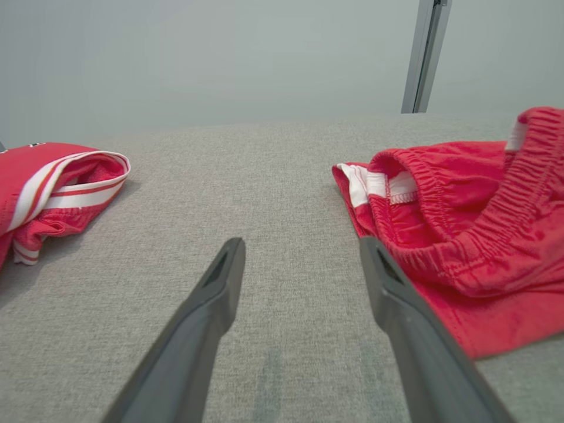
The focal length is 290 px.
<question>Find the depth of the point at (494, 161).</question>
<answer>6.6 in</answer>
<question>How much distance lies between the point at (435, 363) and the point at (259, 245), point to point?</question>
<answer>6.0 in</answer>
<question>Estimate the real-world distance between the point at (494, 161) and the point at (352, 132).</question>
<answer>7.4 in</answer>
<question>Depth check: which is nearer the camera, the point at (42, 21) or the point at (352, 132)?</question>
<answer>the point at (352, 132)</answer>
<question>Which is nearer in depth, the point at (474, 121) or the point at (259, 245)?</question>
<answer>the point at (259, 245)</answer>
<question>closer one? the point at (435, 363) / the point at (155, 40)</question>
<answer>the point at (435, 363)</answer>
